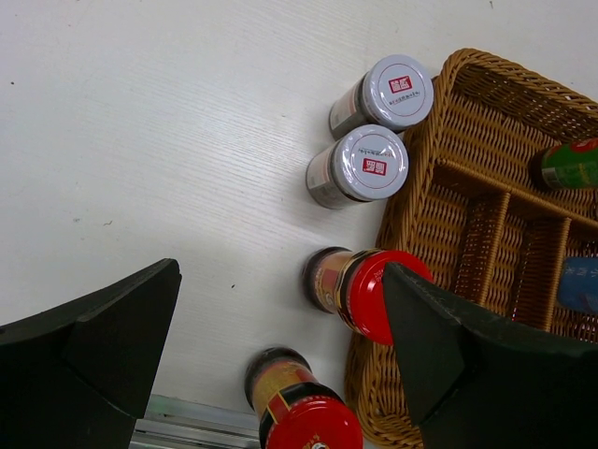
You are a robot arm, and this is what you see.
How far off is the grey-lidded jar at (393, 97) from the hand's fingertips?
Options: 0.072 meters | 0.215 meters | 0.042 meters | 0.125 meters

0.215 meters

With respect to the gripper, is the dark green yellow-capped bottle at (567, 166) located on the left or on the right?
Options: left | right

right

Tell me which way, left or right, the TCP should go for the wicker tray at (492, 238).
Options: left | right

right

What's the along-axis gap between the gripper tips and the dark green yellow-capped bottle at (567, 166)?
Options: 0.401 meters | 0.223 meters | 0.722 meters | 0.124 meters

0.223 meters

